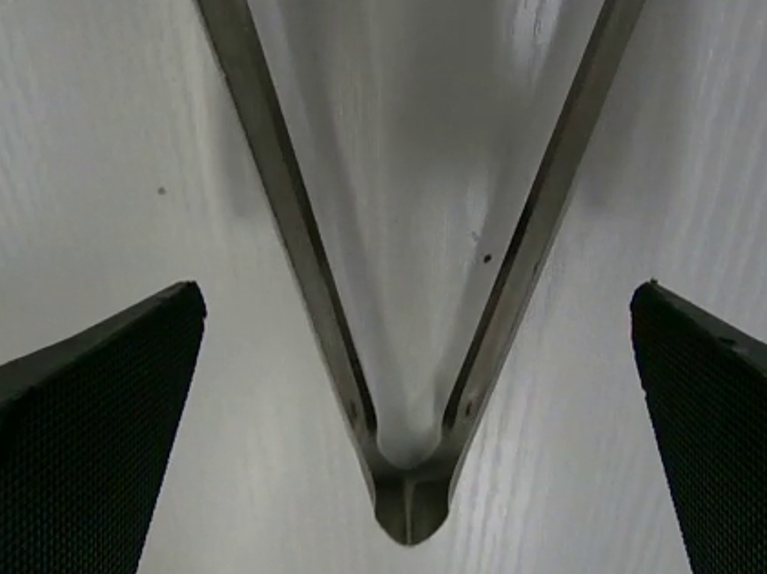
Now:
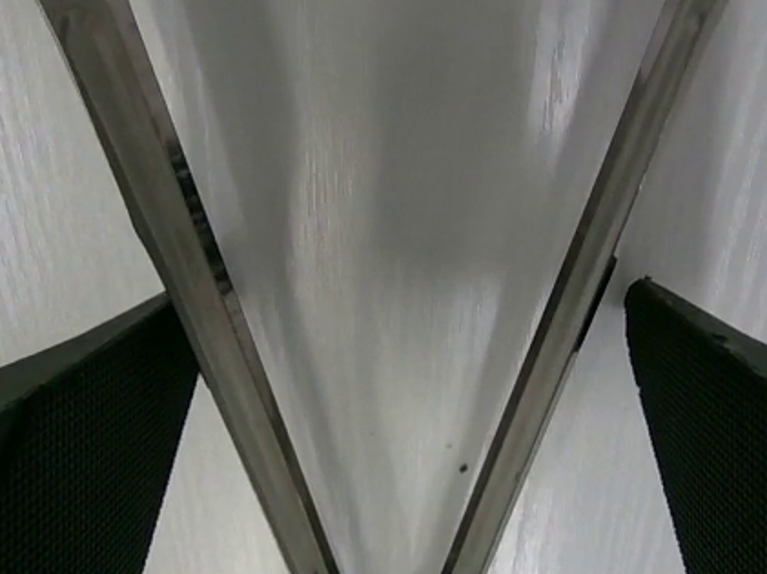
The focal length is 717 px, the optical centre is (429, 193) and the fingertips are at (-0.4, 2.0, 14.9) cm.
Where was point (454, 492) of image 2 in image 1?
[475, 281]
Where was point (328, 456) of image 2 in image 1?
[353, 245]
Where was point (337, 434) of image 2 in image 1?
[363, 227]
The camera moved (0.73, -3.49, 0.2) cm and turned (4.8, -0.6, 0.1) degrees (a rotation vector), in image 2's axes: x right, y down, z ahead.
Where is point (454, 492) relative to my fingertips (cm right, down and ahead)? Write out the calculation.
Same point in image 1: (475, 281)
Lens distortion: small
Without the rotation = (475, 281) rotated by (-4.8, 0.6, -0.1) degrees = (483, 343)
Shift in y = 343 - 492 = -149 px
Pixels from centre = 343 - 193 = 150 px
Depth = (focal length × move down - pixels from centre × move ahead) / shift = (717 × (-3.49) - 150 × 0.2) / (-149) = (-2502.33 - 30) / (-149) = -2532.33 / (-149) = 17.0 cm
Right of the camera = (x - centre x) × depth / focal length = (454 - 429) × 17.0 / 717 = 0.6 cm
Down from the camera = (y - centre y) × depth / focal length = (492 - 193) × 17.0 / 717 = 7.1 cm
Offset = (right, down, depth) - fingertips = (0.6, 7.1, 17.0) - (-0.4, 2.0, 14.9) = (1.0, 5.1, 2.1) cm
If I closed now, would that point be between the fingertips? no
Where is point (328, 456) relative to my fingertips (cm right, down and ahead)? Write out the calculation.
Same point in image 1: (353, 245)
Lens distortion: small
Without the rotation = (353, 245) rotated by (-4.8, 0.6, -0.1) degrees = (360, 306)
Shift in y = 306 - 456 = -150 px
Pixels from centre = 306 - 193 = 113 px
Depth = (focal length × move down - pixels from centre × move ahead) / shift = (717 × (-3.49) - 113 × 0.2) / (-150) = (-2502.33 - 22.6) / (-150) = -2524.93 / (-150) = 16.8 cm
Right of the camera = (x - centre x) × depth / focal length = (328 - 429) × 16.8 / 717 = -2.4 cm
Down from the camera = (y - centre y) × depth / focal length = (456 - 193) × 16.8 / 717 = 6.2 cm
Offset = (right, down, depth) - fingertips = (-2.4, 6.2, 16.8) - (-0.4, 2.0, 14.9) = (-2.0, 4.2, 1.9) cm
If I closed now, would that point be between the fingertips? no
